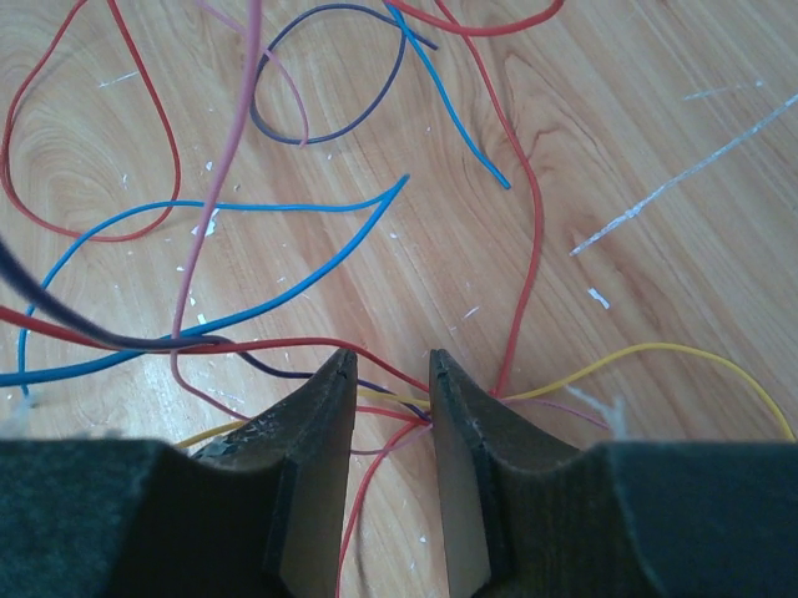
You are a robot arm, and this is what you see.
Operator: to reach the thin white scrap at [730, 146] do the jaws go right?
Robot: Yes.
Operator: At what distance from the camera does the thin white scrap at [730, 146] appear, in cm? Leave out the unit.
Robot: 18.5
